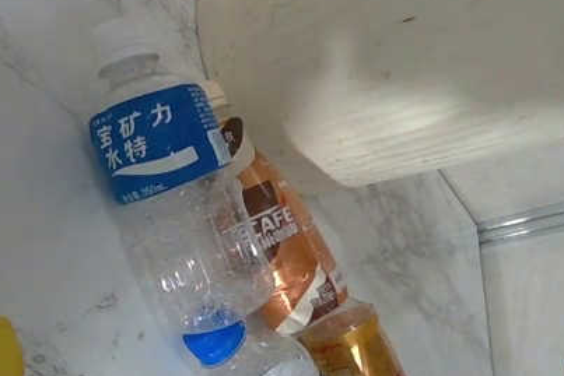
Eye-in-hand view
<question>Measuring sideways from the white-capped bottle seen at (186, 232), which edge of the frame, right or left, could a ruler reach in the shortest distance?
a) left
b) right</question>
<answer>a) left</answer>
<question>If I flick the white-capped bottle seen at (186, 232) sideways toward whichever left-or-right border of the image is closest, does it go right or left?
a) right
b) left</question>
<answer>b) left</answer>
